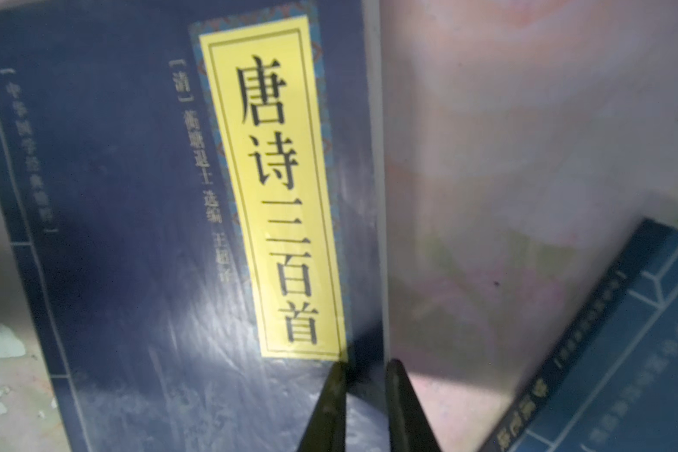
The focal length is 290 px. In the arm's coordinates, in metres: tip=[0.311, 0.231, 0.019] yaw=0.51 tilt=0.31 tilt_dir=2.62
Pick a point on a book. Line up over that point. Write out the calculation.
Book: at (143, 206)
Spot straight below the gripper: (370, 368)
Error right in the picture ≈ -0.069 m
Error up in the picture ≈ 0.049 m
Picture right, in the arm's axes = (cos(yaw), sin(yaw)) = (cos(0.51), sin(0.51)) = (0.873, 0.488)
Picture up, in the arm's axes = (-sin(yaw), cos(yaw)) = (-0.488, 0.873)
Move = error right × picture right + error up × picture up = -0.069 × (0.873, 0.488) + 0.049 × (-0.488, 0.873) = (-0.084, 0.009) m
New position = tip + move = (0.311, 0.231) + (-0.084, 0.009) = (0.227, 0.240) m
Distance to move = √((-0.084)² + 0.009²) = 0.084 m
Lined up before the move (within 0.02 m)? 0.084 ≥ 0.02, so no
